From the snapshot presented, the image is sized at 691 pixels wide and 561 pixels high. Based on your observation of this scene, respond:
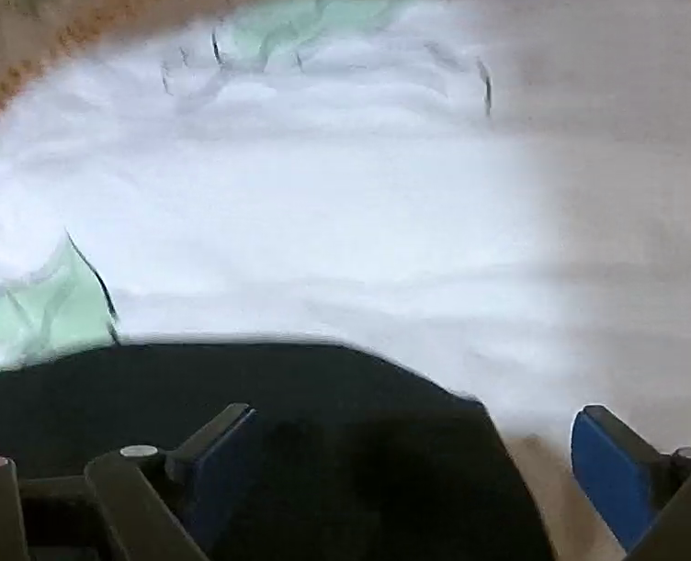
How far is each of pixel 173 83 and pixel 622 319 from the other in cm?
46.6

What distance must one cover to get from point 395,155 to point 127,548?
296 mm

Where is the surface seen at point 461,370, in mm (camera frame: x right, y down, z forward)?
(43, 34, 252)

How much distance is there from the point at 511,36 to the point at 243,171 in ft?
0.655

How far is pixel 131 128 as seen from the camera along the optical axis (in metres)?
0.529

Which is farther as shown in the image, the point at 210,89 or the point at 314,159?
the point at 210,89

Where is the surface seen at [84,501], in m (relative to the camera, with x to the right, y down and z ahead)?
(-0.036, 0.030, 0.086)

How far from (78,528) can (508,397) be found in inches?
6.94

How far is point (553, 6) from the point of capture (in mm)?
453

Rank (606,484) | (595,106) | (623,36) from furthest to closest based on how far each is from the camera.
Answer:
(623,36) → (595,106) → (606,484)

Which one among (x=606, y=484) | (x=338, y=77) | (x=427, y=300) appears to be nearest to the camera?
(x=606, y=484)

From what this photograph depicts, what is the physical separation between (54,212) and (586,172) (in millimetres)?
347

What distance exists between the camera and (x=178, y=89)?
560 mm

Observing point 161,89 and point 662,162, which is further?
point 161,89

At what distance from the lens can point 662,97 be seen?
0.328 m

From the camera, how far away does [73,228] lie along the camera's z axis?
42.7 cm

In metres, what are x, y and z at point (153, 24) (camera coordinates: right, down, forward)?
(-0.233, -0.301, 0.757)

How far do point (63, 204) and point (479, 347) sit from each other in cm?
32.0

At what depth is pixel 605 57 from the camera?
0.378m

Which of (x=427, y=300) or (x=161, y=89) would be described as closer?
(x=427, y=300)

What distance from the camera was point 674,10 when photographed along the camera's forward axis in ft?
1.327

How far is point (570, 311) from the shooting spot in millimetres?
251

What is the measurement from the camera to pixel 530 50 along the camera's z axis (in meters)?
0.408
